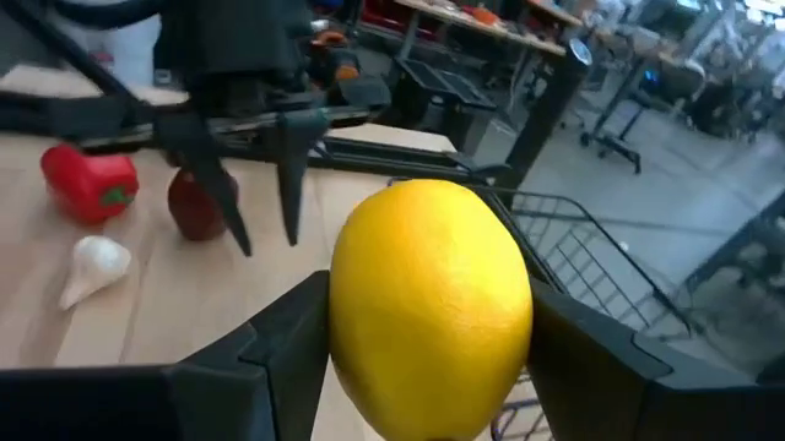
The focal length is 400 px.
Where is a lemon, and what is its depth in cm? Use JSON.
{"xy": [428, 305], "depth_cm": 8.1}
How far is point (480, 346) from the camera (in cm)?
8.1
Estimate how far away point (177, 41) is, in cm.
20.7
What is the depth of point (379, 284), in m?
0.084
